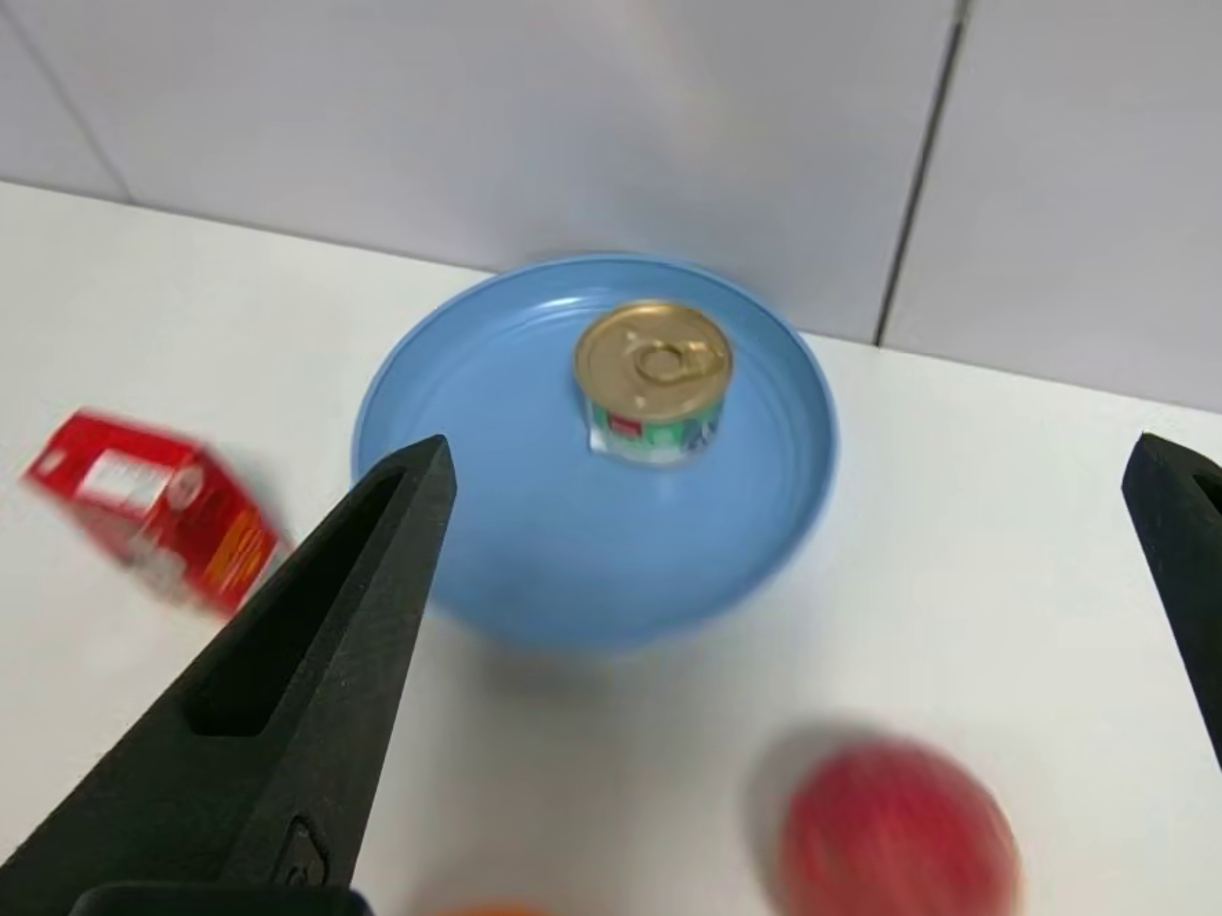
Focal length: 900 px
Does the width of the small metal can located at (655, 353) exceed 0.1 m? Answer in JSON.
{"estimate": false}
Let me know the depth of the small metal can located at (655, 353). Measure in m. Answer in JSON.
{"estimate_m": 0.375}
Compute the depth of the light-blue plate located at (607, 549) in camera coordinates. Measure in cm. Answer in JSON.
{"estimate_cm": 36.9}
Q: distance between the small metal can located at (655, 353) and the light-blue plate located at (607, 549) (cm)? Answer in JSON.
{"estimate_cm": 8.4}
